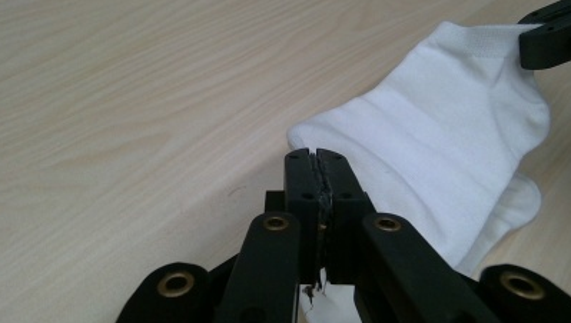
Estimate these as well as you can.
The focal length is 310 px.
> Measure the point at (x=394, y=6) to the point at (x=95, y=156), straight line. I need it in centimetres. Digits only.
31.0
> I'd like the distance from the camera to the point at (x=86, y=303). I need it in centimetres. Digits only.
14.7
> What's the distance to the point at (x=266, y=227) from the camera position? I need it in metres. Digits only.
0.070
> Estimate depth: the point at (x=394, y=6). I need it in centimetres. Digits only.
32.2
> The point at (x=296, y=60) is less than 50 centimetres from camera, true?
Yes.
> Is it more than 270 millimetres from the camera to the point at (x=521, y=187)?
No.
